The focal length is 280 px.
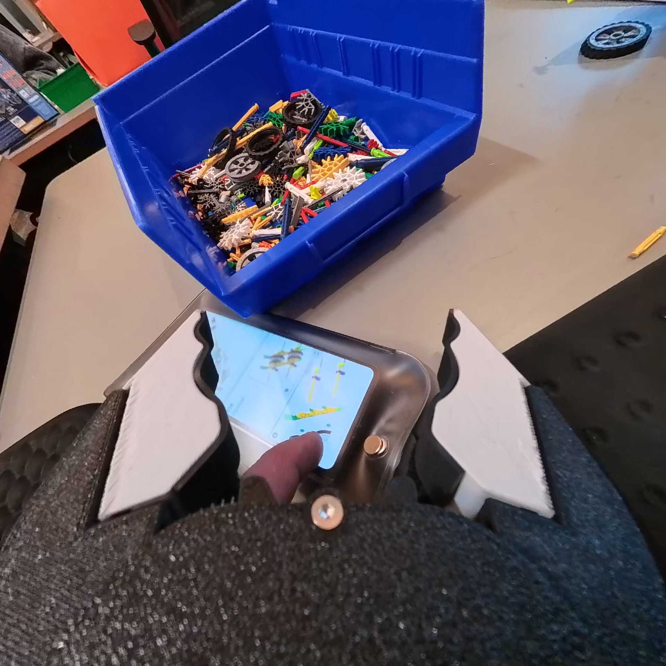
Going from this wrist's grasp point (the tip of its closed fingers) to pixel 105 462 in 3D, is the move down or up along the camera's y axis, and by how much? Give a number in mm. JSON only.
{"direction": "down", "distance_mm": 45}

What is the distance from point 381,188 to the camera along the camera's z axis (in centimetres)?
17.7

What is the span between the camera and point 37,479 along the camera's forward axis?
0.163 meters

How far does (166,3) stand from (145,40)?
0.545ft

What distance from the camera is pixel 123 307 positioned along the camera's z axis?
28.0 centimetres

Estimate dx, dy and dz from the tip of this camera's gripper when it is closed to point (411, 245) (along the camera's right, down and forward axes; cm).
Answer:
(6.0, -5.2, 6.2)

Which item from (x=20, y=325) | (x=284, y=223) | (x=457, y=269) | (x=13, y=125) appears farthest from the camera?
(x=13, y=125)

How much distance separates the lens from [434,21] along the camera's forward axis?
169 mm

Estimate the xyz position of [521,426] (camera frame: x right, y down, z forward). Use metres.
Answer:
(0.048, 0.024, 0.071)

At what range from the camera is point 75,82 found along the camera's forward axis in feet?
4.043

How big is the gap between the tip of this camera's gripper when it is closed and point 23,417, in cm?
30.5

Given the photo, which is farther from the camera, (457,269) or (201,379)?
(457,269)

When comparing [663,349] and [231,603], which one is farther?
[663,349]

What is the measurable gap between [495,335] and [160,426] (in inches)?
6.70

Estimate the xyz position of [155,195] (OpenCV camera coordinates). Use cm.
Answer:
(-12.3, -9.6, 19.5)

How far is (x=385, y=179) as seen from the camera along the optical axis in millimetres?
177

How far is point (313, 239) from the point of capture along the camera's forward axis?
17.5cm

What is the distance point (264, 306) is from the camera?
0.193m

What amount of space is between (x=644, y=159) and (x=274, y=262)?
0.851 feet

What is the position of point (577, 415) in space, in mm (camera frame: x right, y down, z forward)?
(105, 35, 120)

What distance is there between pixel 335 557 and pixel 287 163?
311 mm

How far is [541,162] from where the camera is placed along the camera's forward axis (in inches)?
8.42

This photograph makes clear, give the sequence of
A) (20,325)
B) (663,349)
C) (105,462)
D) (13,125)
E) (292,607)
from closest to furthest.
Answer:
(292,607) → (105,462) → (663,349) → (20,325) → (13,125)

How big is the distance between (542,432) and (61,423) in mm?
253

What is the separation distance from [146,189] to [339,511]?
21.9 centimetres

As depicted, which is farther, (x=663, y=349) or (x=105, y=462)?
(x=663, y=349)

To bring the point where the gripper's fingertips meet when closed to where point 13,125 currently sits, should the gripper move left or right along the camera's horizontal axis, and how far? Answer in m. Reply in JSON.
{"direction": "left", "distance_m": 1.416}
